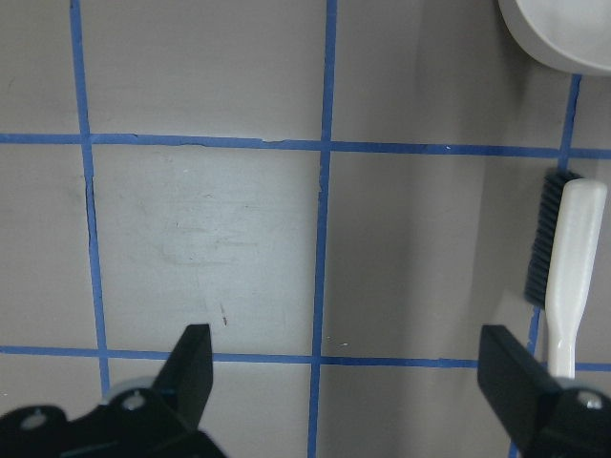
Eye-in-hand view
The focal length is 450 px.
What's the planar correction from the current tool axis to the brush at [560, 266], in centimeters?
21.4 centimeters to the right, 5.1 centimeters down
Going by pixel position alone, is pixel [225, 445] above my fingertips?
no
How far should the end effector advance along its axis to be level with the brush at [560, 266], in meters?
0.258 meters
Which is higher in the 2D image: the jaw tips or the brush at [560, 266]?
the brush at [560, 266]
